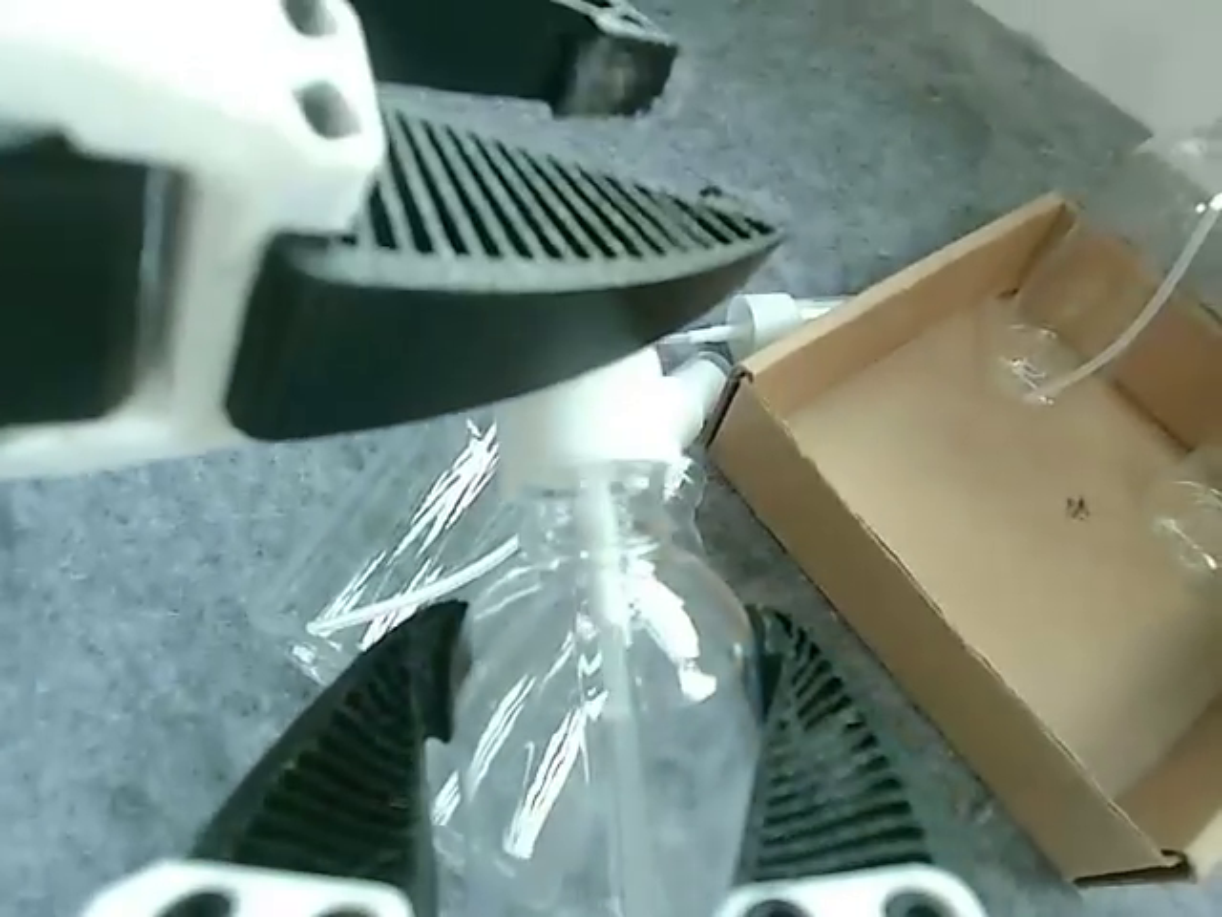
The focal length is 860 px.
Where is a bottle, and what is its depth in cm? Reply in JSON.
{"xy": [634, 635], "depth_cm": 11.2}
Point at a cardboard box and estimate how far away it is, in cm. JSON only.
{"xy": [969, 524], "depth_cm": 26.3}
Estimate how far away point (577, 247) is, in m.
0.075
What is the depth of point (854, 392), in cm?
28.2
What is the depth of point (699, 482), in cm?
25.3
